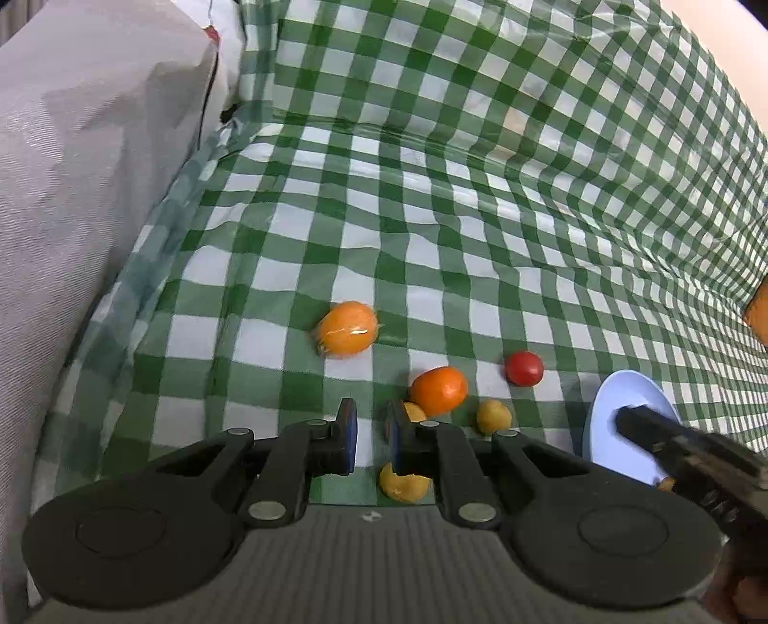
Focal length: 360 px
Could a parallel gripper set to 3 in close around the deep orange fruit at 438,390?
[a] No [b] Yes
[b] Yes
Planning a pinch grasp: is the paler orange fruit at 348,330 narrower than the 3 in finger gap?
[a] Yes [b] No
[a] Yes
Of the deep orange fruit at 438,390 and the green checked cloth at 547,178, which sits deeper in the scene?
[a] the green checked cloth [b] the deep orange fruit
[a] the green checked cloth
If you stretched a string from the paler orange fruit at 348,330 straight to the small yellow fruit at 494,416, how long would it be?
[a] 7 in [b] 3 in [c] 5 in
[c] 5 in
